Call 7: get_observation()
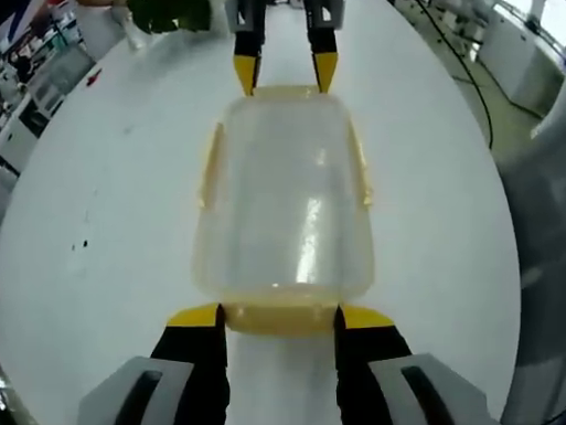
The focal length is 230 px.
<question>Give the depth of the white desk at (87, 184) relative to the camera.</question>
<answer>Depth: 0.291 m.</answer>
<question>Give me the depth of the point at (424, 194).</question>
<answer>Its depth is about 0.227 m.</answer>
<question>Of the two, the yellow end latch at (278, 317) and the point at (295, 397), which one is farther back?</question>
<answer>The point at (295, 397) is deeper.</answer>
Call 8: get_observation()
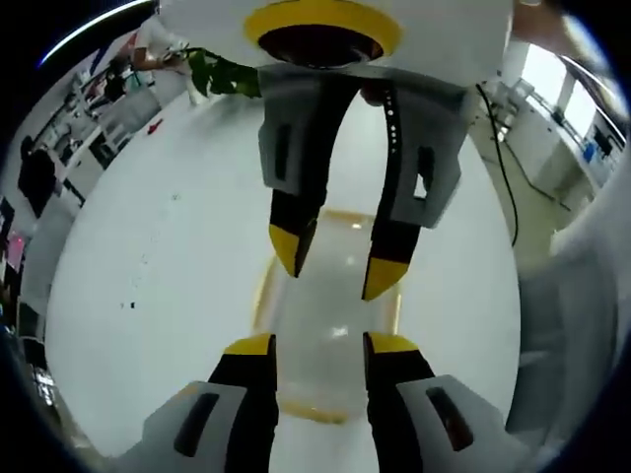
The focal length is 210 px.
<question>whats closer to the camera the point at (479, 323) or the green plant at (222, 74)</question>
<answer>The point at (479, 323), I think.</answer>
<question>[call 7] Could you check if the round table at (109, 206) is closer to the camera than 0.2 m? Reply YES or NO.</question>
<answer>NO</answer>
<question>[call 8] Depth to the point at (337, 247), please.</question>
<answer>Looks like 0.252 m.</answer>
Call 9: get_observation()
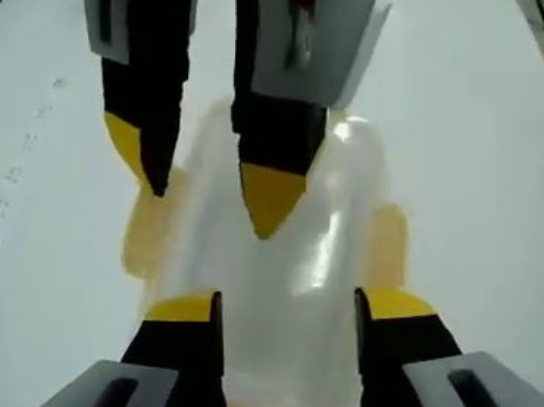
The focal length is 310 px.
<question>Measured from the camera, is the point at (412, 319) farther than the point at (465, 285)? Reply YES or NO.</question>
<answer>NO</answer>
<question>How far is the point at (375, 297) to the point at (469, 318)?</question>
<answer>Close to 0.152 m.</answer>
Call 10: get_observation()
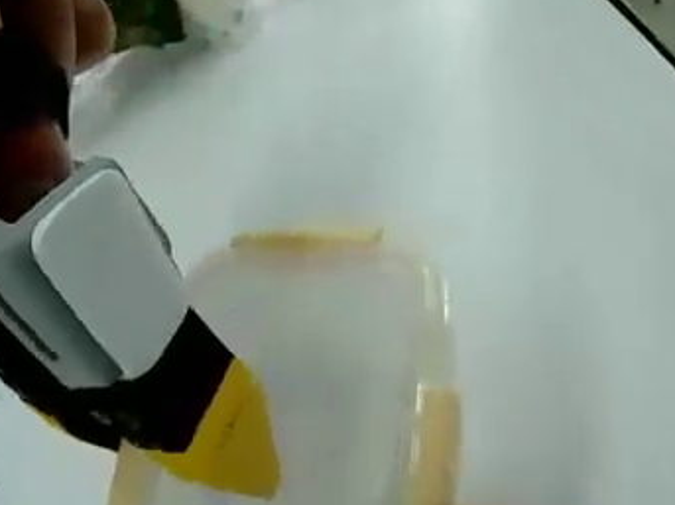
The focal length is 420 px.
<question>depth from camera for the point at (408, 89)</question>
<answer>The point at (408, 89) sits about 0.309 m away.</answer>
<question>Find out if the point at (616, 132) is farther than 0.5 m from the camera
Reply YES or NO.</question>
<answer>NO</answer>
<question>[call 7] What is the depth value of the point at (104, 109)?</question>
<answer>Approximately 0.382 m.</answer>
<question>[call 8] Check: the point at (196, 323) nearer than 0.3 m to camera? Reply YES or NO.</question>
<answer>YES</answer>
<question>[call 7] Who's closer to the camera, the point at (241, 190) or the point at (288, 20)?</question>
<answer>The point at (241, 190) is nearer the lens.</answer>
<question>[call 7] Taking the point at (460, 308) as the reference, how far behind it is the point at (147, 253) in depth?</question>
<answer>Estimated 0.060 m.</answer>
